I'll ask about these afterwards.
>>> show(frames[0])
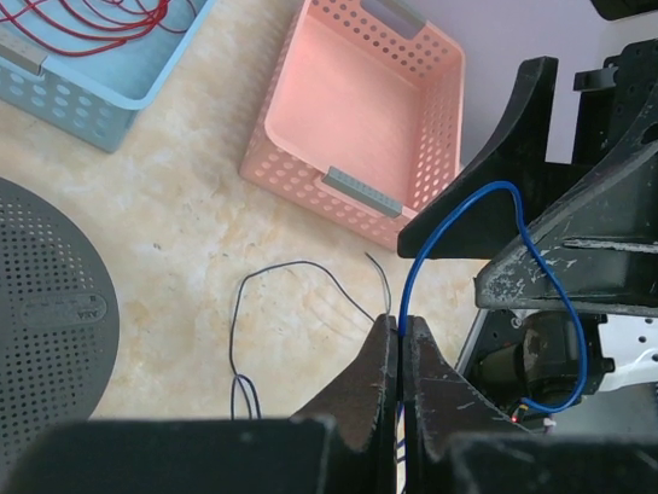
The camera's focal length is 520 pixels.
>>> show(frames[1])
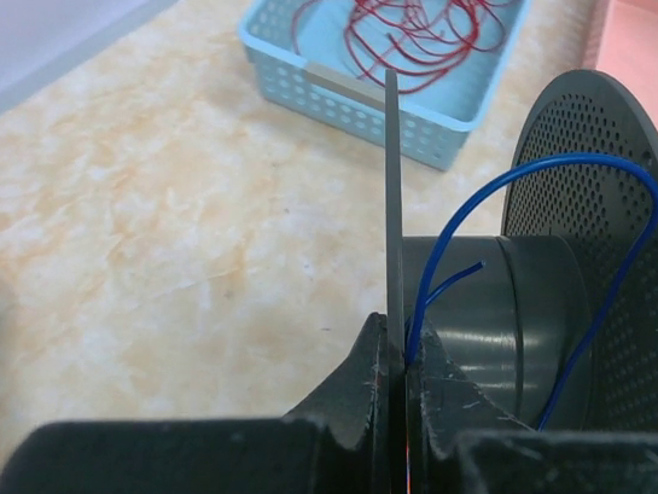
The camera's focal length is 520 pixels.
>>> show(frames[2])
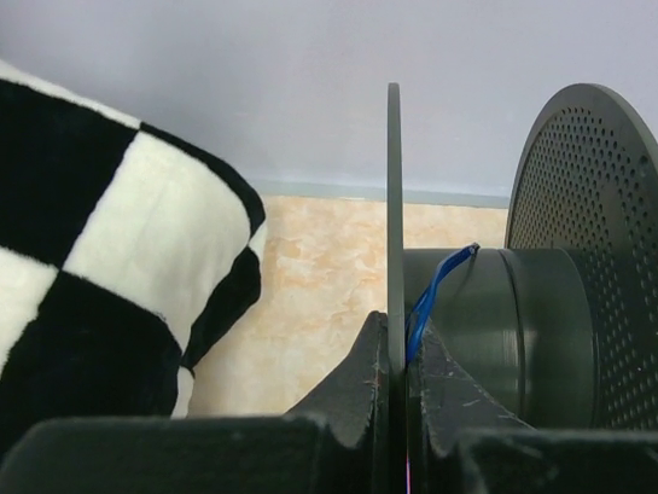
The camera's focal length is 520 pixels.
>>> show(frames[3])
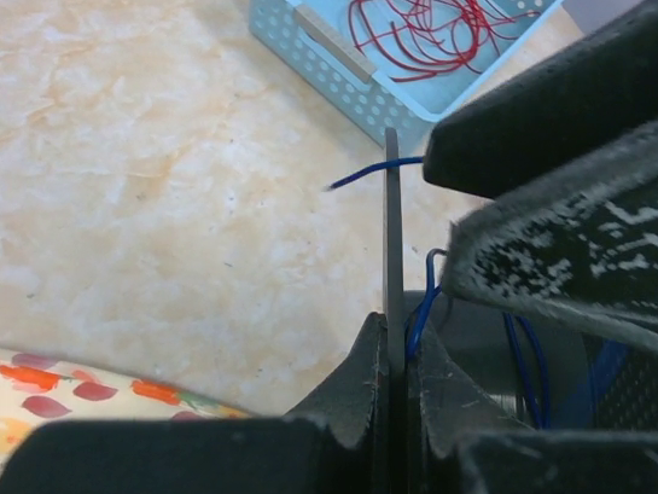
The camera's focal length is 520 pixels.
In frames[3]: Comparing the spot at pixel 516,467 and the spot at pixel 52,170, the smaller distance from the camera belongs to the spot at pixel 516,467.
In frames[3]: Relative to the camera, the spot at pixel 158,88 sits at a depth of 46.3 centimetres.
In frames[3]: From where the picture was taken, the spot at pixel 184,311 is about 39.6 centimetres away.
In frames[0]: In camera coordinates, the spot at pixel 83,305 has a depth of 34.0 centimetres.
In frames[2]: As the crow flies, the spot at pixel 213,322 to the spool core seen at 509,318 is 38.9 centimetres.
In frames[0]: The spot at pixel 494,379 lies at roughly 52.4 centimetres from the camera.
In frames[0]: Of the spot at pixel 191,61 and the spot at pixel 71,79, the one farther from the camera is the spot at pixel 191,61.
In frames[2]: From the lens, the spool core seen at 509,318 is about 16.1 centimetres away.
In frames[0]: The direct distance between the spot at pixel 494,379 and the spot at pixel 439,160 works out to 25.0 centimetres.
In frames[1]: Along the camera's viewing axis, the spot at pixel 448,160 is 45.6 centimetres out.
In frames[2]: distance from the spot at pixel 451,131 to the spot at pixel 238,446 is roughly 68.0 centimetres
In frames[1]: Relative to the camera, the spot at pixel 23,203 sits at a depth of 46.6 centimetres.
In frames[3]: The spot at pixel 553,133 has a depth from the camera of 9.5 centimetres.
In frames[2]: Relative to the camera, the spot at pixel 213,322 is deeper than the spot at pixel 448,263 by 33.8 centimetres.
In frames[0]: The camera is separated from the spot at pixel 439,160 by 58.7 centimetres.
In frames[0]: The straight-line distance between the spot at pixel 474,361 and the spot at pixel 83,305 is 39.1 centimetres.
